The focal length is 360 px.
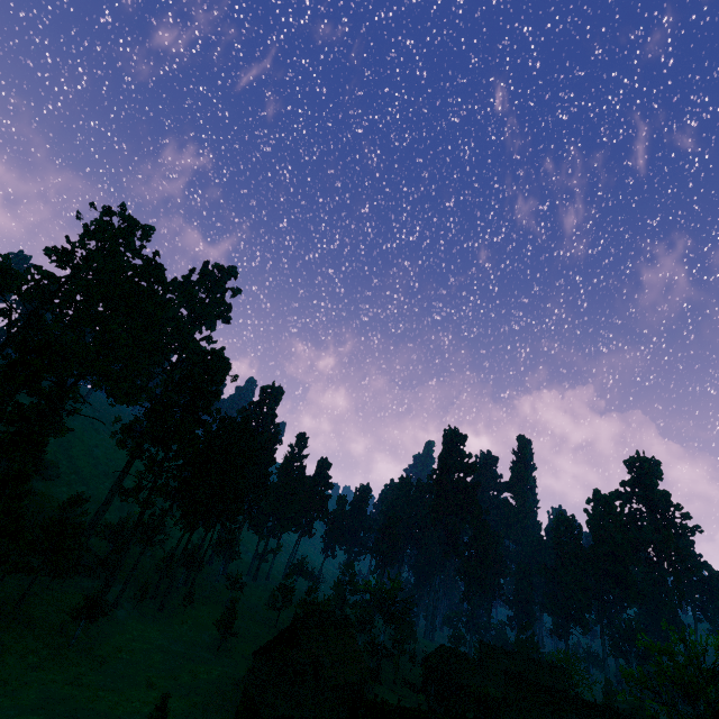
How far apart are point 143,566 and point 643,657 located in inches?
4105

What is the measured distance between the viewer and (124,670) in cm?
3525

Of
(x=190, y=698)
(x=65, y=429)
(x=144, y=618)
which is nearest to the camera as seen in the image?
(x=190, y=698)

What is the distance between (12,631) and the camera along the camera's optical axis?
33.6 metres

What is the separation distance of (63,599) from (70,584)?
6256mm

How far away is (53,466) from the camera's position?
230ft

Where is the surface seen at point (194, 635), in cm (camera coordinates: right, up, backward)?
(-2312, -3874, -5050)

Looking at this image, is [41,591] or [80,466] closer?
[41,591]

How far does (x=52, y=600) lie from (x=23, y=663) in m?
11.1

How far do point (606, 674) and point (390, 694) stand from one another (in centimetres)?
5949

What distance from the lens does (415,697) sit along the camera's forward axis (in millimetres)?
52094

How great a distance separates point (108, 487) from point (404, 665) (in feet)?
235

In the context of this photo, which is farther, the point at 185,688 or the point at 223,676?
the point at 223,676

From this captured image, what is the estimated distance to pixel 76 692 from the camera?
29828 mm

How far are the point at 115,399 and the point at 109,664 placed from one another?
3216 cm

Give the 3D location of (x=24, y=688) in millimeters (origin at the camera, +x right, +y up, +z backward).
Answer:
(-26658, -26122, -28578)

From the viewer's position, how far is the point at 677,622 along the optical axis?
7912cm

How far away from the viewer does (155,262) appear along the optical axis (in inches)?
2489

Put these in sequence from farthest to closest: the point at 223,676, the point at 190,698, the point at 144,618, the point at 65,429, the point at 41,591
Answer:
the point at 65,429 > the point at 144,618 > the point at 41,591 > the point at 223,676 > the point at 190,698

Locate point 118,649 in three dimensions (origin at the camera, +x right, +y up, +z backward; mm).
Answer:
(-25891, -31202, -38625)

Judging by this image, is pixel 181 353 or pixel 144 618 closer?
pixel 144 618

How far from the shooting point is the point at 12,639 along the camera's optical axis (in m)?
32.6

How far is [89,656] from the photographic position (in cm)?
3562
